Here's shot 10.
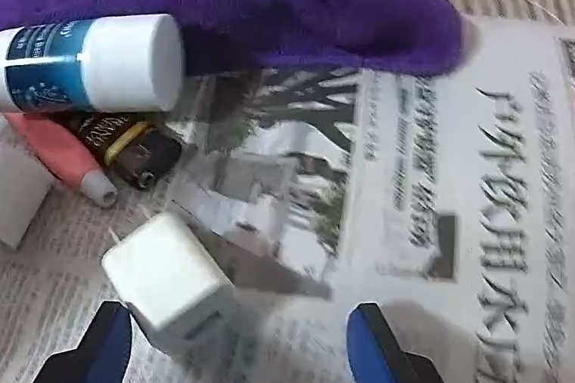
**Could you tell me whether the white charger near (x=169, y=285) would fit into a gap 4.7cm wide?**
yes

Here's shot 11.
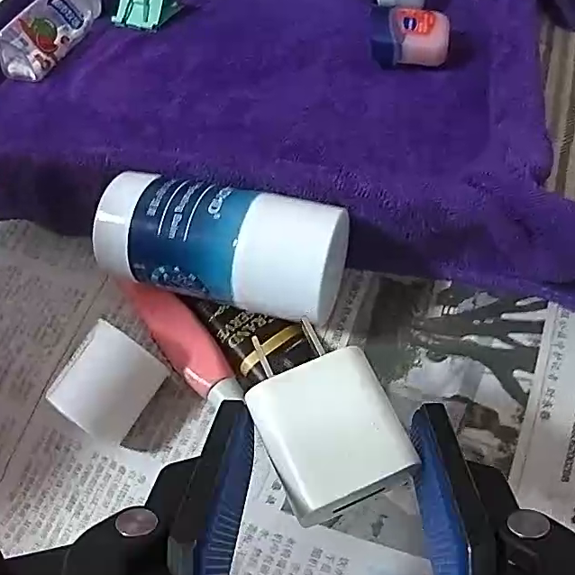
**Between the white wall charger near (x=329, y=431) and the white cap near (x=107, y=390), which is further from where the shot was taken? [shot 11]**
The white cap.

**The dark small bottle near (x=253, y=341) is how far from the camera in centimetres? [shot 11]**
The camera is 17cm from the dark small bottle near (x=253, y=341).

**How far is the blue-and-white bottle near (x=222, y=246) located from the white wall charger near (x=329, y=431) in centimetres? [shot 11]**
That's roughly 7cm.

